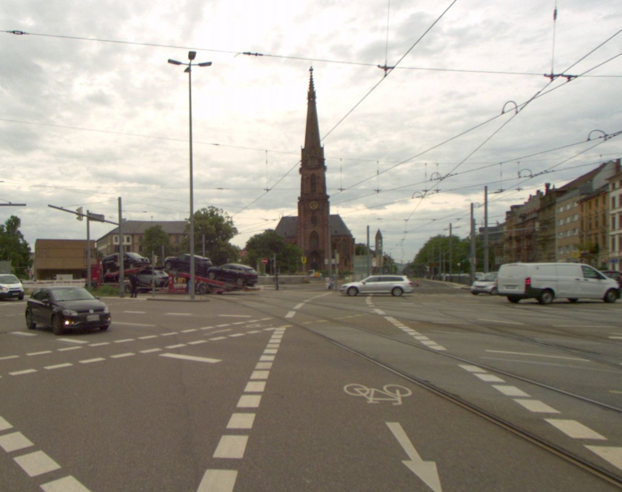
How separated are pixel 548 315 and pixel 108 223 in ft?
80.9

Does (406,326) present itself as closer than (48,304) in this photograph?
No

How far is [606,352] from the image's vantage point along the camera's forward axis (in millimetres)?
10216

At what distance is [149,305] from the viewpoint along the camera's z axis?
22918mm

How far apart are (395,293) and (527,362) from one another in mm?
22648

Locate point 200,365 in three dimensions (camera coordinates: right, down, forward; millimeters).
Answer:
(-2134, 2250, 7866)

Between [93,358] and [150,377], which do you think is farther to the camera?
[93,358]

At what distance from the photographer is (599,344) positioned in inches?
440

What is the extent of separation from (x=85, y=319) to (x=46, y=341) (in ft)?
4.13

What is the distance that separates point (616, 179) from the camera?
3429 inches

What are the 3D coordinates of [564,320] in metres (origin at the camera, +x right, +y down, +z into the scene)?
(7.63, 2.48, 16.29)

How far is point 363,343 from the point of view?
10417 mm

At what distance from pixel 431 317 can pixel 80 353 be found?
12.3 metres

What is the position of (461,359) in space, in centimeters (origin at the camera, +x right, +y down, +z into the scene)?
(254, 210, 871)

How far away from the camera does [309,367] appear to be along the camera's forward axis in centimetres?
769

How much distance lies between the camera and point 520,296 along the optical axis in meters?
22.2

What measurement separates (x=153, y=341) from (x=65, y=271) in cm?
6487

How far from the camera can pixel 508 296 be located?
884 inches

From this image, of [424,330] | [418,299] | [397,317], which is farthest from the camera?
[418,299]

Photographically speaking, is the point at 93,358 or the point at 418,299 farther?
the point at 418,299

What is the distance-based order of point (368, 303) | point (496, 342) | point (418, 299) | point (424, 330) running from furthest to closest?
point (418, 299), point (368, 303), point (424, 330), point (496, 342)

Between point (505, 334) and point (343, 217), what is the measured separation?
75.1ft

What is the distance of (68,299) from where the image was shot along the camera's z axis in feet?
41.9
